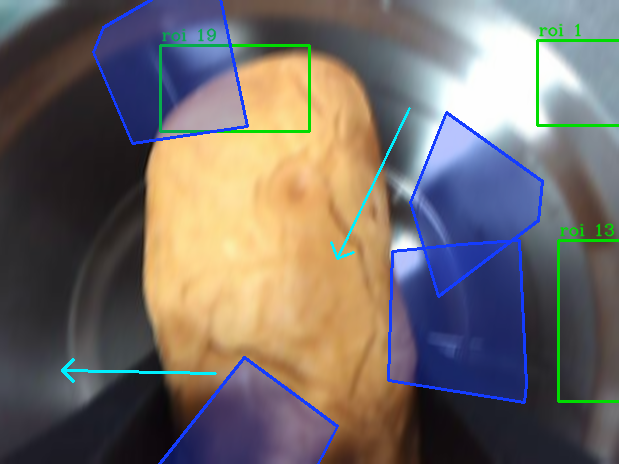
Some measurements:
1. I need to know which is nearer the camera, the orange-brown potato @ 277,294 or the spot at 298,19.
The orange-brown potato @ 277,294.
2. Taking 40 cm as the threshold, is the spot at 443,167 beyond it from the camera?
No.
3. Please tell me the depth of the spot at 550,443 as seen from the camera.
8.1 cm.
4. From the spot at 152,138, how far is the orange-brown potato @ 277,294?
7.2 cm.
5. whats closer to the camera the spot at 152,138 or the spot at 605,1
The spot at 152,138.
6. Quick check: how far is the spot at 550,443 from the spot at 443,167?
8.2 cm.
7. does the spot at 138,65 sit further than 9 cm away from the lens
Yes.
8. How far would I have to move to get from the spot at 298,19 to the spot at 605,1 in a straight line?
23.2 cm.
